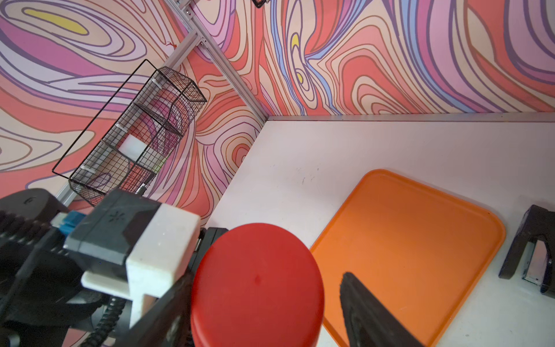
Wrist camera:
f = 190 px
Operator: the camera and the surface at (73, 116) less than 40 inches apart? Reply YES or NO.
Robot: YES.
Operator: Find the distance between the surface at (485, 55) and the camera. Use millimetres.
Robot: 340 millimetres.
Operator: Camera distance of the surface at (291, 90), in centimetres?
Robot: 67.2 centimetres.
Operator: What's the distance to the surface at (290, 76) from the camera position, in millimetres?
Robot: 629 millimetres.
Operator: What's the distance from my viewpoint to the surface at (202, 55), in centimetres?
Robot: 68.0 centimetres.
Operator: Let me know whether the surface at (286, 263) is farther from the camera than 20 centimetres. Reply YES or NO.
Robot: NO.
